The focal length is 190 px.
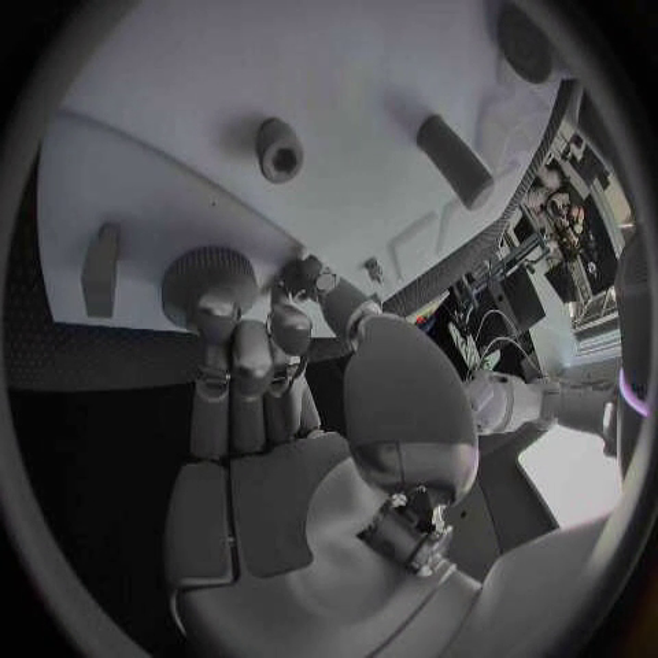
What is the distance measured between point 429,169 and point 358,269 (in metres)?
0.10

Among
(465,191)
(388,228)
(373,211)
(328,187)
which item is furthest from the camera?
(388,228)

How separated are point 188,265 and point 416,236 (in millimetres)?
180

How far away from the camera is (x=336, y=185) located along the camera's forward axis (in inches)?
3.00

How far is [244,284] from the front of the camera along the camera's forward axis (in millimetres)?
101

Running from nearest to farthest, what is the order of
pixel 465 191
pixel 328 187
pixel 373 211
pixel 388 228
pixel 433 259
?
pixel 465 191, pixel 328 187, pixel 373 211, pixel 388 228, pixel 433 259

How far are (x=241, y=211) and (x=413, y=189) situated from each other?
104 mm

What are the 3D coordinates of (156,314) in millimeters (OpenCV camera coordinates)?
(-116, -8, 97)

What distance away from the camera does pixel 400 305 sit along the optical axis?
17.42 inches

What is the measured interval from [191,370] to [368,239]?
0.786 ft

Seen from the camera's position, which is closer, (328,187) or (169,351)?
(328,187)

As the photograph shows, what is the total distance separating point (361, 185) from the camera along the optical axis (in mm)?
82

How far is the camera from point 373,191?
89 millimetres

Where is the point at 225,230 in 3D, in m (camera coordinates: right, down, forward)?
(-0.049, -0.040, 0.081)

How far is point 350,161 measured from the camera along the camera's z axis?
66mm

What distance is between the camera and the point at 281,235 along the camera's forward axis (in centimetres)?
10.2

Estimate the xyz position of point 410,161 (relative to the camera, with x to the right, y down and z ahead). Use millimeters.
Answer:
(45, -70, 76)

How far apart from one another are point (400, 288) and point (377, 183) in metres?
0.25

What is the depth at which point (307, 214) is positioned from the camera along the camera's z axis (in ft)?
0.27

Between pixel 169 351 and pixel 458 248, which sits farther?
pixel 458 248

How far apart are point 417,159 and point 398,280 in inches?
7.73

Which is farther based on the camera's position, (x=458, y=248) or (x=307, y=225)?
(x=458, y=248)

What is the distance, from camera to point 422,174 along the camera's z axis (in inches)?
3.51
